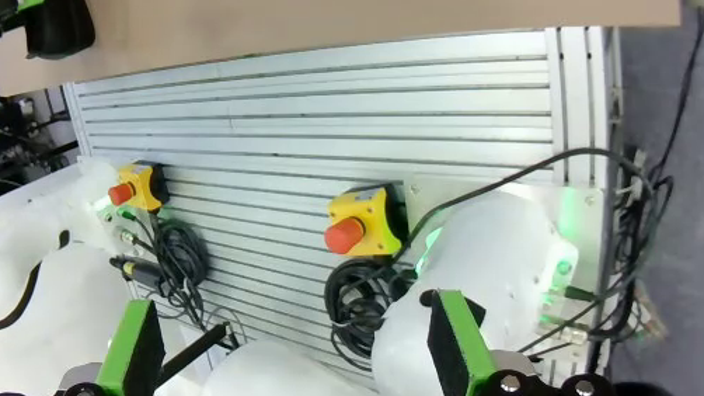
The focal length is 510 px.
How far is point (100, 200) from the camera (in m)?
0.986
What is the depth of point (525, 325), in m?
0.443
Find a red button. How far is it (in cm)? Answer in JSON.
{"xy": [341, 236], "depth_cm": 59.6}
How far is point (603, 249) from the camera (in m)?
0.485
